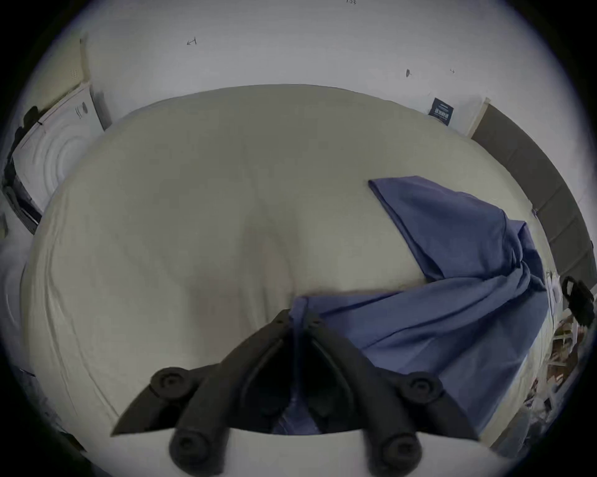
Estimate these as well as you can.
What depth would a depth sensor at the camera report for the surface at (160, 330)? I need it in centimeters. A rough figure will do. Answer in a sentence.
It's roughly 10 centimeters from the lens.
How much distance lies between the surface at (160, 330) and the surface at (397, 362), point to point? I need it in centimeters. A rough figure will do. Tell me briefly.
roughly 19 centimeters
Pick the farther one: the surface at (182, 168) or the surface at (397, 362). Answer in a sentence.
I'd go with the surface at (182, 168).
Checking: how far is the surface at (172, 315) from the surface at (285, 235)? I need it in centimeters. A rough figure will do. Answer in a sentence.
I'd say 12 centimeters.
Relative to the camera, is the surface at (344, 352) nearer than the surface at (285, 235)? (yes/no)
Yes
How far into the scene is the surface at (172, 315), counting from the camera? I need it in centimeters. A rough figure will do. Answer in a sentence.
It's roughly 11 centimeters from the lens.
